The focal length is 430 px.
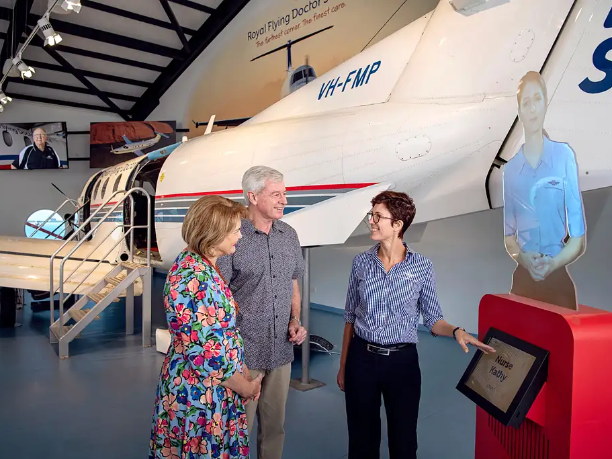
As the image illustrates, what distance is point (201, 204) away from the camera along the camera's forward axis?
64.3 inches

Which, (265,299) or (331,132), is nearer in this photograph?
(265,299)

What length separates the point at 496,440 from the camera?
6.23 feet

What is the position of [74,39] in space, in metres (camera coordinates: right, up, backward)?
(-5.89, 4.83, -11.04)

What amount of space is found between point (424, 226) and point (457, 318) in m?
2.14

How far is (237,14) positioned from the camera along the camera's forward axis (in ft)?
34.8

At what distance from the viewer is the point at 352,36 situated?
283 inches

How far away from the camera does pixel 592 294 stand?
449 centimetres

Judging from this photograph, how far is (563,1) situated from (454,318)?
3983mm

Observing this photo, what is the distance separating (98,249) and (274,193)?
20.0 feet

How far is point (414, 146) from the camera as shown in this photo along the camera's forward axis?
128 inches

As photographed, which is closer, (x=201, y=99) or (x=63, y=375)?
(x=63, y=375)

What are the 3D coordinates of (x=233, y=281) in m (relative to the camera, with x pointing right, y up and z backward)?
(-0.34, -0.25, -2.03)

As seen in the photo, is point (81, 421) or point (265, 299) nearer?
point (265, 299)

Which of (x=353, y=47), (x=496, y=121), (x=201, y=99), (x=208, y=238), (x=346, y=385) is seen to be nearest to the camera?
(x=208, y=238)

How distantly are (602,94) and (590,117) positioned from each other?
135 millimetres

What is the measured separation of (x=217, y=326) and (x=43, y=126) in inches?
552

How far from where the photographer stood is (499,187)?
9.76ft

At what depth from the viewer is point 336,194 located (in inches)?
143

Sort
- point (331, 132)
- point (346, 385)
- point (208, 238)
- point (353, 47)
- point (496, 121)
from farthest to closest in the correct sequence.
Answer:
1. point (353, 47)
2. point (331, 132)
3. point (496, 121)
4. point (346, 385)
5. point (208, 238)

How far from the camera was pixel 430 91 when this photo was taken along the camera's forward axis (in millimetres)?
3264

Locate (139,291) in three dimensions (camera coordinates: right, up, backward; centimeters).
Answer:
(-239, -90, -622)

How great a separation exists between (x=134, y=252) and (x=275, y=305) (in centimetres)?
562
